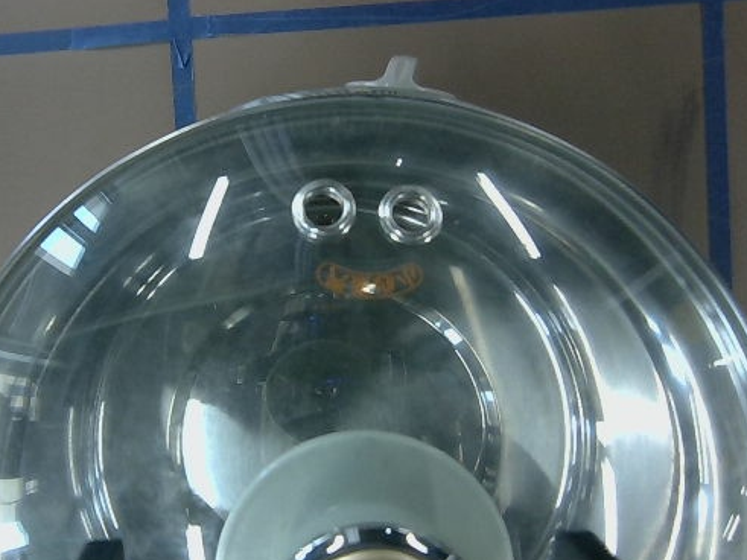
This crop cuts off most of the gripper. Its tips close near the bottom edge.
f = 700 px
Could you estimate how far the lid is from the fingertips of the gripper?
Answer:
I estimate 103 millimeters.
